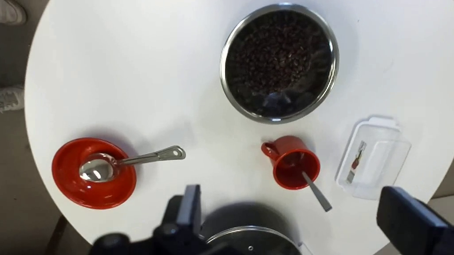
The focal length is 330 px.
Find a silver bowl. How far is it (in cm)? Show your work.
Pixel: (300, 101)
Endpoints: (220, 63), (338, 63)
Apparent span = 338 - 220 = 118 px
Real span ≈ 19.9 cm
Depth = focal length * real span / apparent span = 330 * 19.9 / 118 = 55.7 cm
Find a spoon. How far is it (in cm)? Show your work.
Pixel: (322, 200)
Endpoints: (303, 171), (329, 210)
Apparent span = sqrt((329 - 303)^2 + (210 - 171)^2) = 47 px
Real span ≈ 9.4 cm
Depth = focal length * real span / apparent span = 330 * 9.4 / 47 = 66.0 cm
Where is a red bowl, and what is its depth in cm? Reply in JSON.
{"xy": [95, 195], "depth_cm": 68.7}
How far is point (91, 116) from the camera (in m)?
0.646
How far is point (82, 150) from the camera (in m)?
0.653
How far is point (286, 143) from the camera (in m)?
0.671
